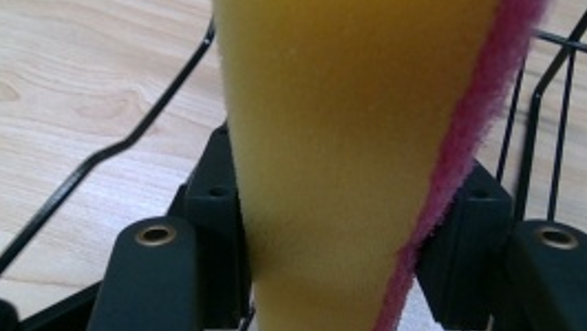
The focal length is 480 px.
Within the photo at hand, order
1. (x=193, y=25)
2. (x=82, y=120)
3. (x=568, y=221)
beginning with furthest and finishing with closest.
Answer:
(x=193, y=25), (x=82, y=120), (x=568, y=221)

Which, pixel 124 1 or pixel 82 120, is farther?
pixel 124 1

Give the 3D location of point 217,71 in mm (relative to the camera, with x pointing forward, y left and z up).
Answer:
(221, 35, 44)

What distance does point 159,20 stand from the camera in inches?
9.40

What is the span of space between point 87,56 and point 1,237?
3.67 inches

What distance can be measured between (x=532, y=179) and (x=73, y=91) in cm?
20.0

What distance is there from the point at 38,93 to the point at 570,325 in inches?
8.63

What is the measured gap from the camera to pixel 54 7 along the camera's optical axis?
0.798 feet

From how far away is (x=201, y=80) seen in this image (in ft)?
0.715

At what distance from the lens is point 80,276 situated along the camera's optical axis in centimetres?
16.7

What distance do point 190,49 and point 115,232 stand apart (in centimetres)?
9.7

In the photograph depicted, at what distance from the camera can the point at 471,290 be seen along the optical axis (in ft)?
0.259

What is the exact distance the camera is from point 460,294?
0.079m

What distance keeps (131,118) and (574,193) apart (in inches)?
7.26

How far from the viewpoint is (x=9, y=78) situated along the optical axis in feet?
0.708

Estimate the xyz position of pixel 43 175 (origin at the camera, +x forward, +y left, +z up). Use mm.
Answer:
(189, 99, -4)

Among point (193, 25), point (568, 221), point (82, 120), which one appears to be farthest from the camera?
point (193, 25)

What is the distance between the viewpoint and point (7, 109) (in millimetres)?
206

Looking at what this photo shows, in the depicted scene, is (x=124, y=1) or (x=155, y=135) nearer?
(x=155, y=135)

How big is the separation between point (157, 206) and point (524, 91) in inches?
6.65

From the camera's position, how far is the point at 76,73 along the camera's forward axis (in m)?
0.218

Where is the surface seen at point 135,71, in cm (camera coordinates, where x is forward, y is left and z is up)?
(22.0, 7.3, 4.4)
